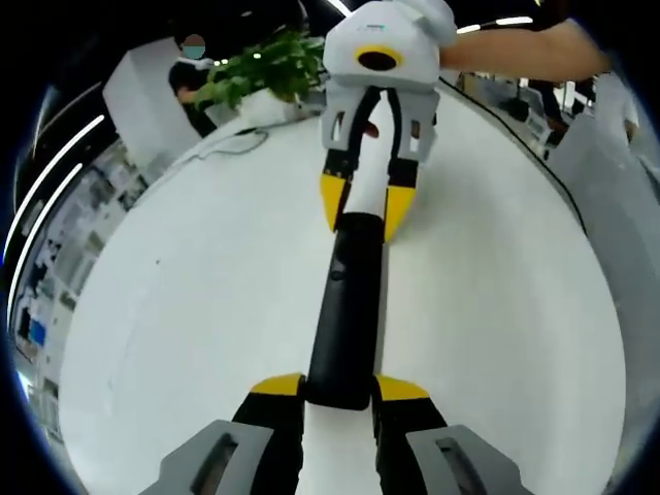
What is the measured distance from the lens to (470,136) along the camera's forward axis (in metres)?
0.317

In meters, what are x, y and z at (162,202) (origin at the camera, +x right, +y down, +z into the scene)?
(-0.466, -0.165, 0.408)

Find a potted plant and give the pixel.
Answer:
(262, 67)

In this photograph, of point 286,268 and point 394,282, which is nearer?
point 394,282

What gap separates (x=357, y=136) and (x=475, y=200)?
0.494 ft

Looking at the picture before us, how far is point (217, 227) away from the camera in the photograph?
10.26 inches

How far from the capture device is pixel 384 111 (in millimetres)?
454

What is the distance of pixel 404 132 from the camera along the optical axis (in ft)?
0.472

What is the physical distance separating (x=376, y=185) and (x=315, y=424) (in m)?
0.248

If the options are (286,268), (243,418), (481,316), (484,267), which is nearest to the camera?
(243,418)

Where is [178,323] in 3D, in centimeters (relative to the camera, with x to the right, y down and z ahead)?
(-17.1, 6.0, 17.7)

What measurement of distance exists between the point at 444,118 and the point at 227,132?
2.714ft

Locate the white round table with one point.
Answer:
(187,309)

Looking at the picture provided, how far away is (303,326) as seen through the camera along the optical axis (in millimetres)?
158

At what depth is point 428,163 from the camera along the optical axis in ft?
0.870

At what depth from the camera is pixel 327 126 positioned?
0.497ft

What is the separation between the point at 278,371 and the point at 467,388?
0.427ft

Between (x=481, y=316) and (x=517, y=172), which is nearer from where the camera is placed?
(x=481, y=316)

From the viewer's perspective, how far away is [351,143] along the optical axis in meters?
0.158
